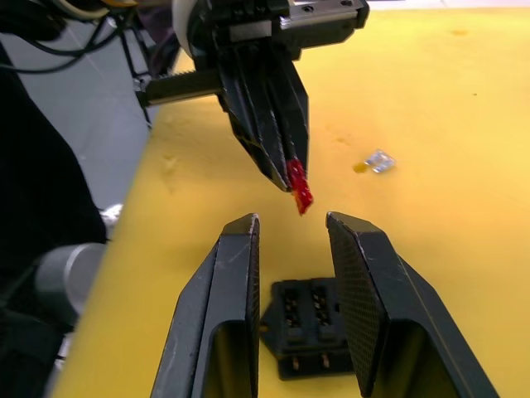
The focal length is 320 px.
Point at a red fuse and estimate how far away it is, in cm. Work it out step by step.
Pixel: (295, 170)
Endpoints: (291, 159), (307, 208)
Span in pixels = √((307 − 291)² + (208 − 159)²) = 52 px
Physical span ≈ 2.1 cm
Depth = focal length × physical span ÷ span in pixels = 320 × 2.1 ÷ 52 = 12.9 cm
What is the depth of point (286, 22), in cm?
15.2
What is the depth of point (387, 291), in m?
0.06
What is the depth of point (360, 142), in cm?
27.8
